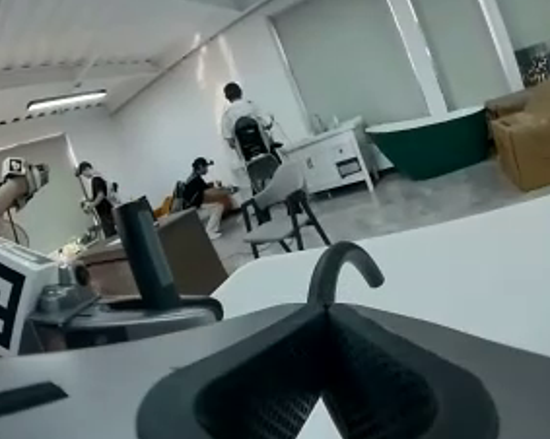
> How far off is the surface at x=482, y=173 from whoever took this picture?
224cm
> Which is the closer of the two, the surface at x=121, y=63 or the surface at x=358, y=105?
the surface at x=358, y=105
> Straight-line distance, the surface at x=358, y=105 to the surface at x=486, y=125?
158cm
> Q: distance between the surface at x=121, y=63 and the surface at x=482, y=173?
510cm
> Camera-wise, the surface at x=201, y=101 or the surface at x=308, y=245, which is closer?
the surface at x=308, y=245
